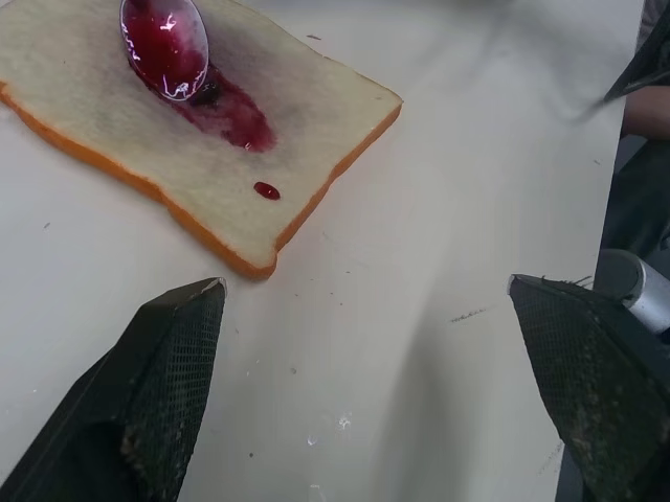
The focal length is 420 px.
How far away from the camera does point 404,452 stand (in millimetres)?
113

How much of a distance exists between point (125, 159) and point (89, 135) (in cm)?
1.4

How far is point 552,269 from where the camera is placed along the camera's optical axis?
0.535ft

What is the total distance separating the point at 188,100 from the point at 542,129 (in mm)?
174

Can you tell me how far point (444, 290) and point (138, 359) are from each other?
106 mm

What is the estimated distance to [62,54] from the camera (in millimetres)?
142

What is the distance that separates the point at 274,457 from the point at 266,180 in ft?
0.274

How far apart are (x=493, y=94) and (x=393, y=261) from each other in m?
0.131

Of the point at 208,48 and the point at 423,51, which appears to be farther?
the point at 423,51

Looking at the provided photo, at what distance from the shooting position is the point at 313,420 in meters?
0.112

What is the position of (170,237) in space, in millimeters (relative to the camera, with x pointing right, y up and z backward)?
(-51, 5, -128)

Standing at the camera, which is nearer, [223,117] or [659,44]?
[223,117]

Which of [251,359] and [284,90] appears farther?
[284,90]

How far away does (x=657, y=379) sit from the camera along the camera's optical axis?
0.057 m

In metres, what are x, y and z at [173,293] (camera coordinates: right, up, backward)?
(-0.032, -0.008, -0.082)

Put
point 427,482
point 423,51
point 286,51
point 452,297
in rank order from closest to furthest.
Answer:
point 427,482 < point 452,297 < point 286,51 < point 423,51

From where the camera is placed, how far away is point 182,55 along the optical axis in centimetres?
14.0

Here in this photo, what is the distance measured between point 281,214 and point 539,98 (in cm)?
17.9

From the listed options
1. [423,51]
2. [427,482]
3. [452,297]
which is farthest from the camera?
[423,51]

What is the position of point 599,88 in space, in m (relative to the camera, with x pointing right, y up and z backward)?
(0.164, 0.104, -0.251)

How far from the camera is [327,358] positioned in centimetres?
12.2

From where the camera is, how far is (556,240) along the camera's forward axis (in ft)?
0.566

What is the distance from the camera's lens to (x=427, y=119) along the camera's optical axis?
19.1 centimetres
